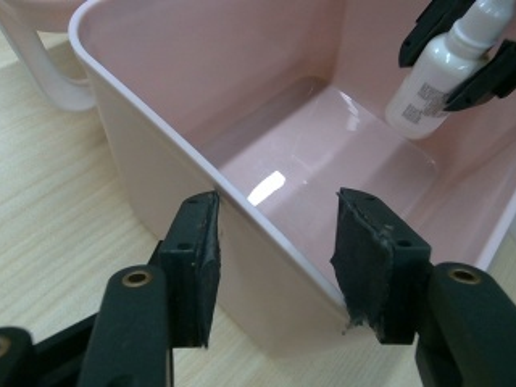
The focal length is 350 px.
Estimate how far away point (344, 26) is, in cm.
28.3
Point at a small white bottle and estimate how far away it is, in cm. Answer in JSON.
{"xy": [441, 76], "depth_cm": 17.6}
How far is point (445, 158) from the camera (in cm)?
27.9
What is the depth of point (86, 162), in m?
0.241
